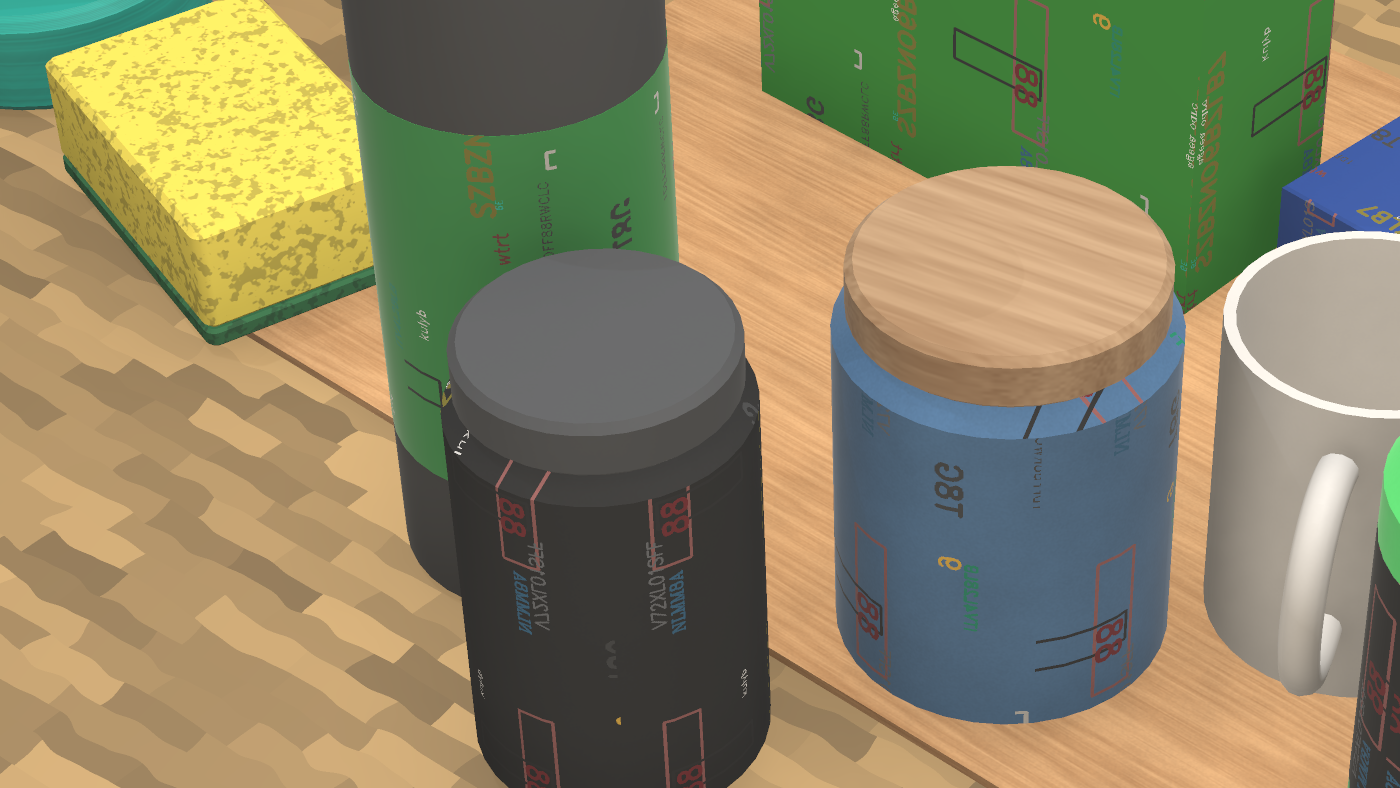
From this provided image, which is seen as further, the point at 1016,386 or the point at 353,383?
the point at 353,383

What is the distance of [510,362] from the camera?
30.43 inches

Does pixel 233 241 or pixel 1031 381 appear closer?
pixel 1031 381

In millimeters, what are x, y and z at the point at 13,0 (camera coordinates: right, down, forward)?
(-211, -121, 1066)

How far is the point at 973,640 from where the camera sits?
82.8 centimetres

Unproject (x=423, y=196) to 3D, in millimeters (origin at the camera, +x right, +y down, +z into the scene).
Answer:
(-65, -46, 813)

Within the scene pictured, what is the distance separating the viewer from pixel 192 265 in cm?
96.5

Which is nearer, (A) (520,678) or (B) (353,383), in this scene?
(A) (520,678)

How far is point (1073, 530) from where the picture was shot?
807mm

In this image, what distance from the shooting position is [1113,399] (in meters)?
0.792

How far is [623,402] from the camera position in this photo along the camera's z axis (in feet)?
2.495

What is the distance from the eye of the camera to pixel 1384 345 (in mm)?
871

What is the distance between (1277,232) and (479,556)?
1.004 ft

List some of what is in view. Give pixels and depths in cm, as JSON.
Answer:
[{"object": "sponge", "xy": [221, 163], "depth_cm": 98.1}, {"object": "jar", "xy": [609, 524], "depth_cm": 76.8}]

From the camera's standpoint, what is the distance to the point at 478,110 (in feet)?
2.596

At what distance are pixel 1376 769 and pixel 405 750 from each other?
23.8 cm

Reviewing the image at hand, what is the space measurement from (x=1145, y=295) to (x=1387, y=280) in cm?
9.4

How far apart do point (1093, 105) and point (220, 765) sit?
0.303m
